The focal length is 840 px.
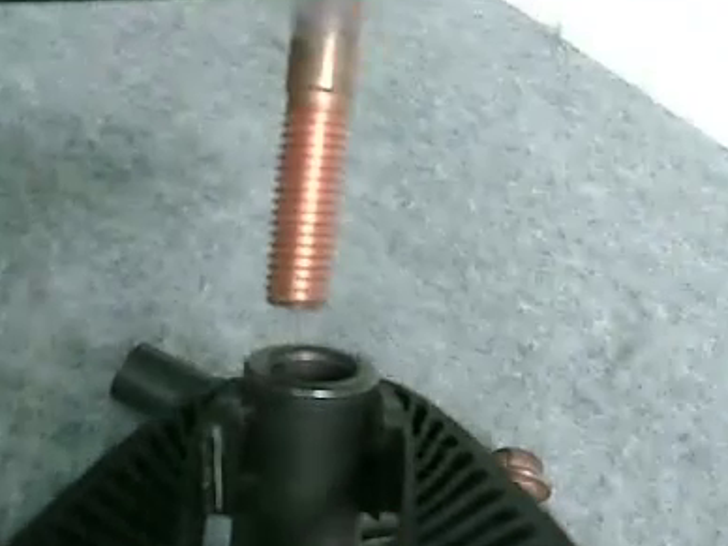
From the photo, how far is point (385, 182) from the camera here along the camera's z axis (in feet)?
1.103

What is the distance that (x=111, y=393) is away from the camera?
0.749ft

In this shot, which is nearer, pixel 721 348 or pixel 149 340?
pixel 149 340

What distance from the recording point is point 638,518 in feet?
0.848

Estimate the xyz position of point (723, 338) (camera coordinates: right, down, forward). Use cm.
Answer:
(13.9, 2.5, 33.2)

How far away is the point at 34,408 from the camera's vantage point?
0.223 m

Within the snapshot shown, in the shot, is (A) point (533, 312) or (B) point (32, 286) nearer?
(B) point (32, 286)

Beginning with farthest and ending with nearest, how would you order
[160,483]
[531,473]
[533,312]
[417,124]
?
1. [417,124]
2. [533,312]
3. [531,473]
4. [160,483]

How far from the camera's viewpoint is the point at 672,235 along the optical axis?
0.372 metres

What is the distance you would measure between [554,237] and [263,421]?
249 mm

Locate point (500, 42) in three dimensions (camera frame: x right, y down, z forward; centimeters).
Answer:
(7.3, -12.4, 45.1)

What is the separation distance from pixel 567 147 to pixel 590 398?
151mm

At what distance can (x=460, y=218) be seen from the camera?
0.335 m

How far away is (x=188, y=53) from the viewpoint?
1.170 feet

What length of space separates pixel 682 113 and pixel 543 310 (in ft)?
0.663

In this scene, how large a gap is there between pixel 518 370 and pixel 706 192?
178 mm

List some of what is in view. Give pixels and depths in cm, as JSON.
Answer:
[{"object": "black sleeve", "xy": [293, 494], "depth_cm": 11.6}]

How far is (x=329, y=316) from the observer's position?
27.7 cm
